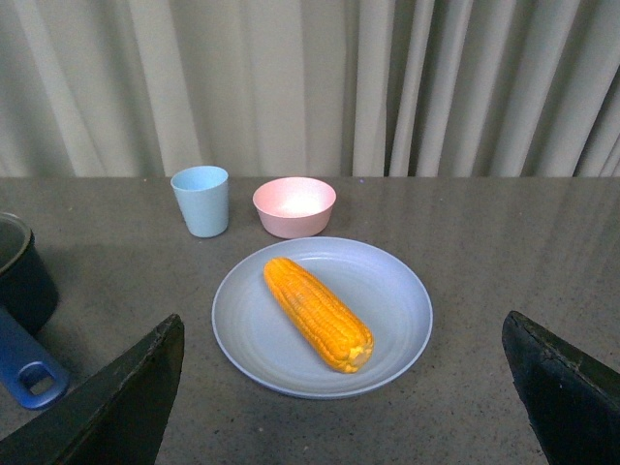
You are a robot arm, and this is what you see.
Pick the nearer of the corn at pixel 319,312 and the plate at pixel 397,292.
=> I'd say the corn.
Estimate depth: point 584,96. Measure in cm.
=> 62.3cm or so.
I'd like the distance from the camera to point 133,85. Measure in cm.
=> About 66.9cm.
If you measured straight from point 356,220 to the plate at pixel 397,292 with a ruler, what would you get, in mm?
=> Approximately 184mm.
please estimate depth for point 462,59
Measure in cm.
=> I'd say 61.6cm.
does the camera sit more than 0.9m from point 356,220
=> no
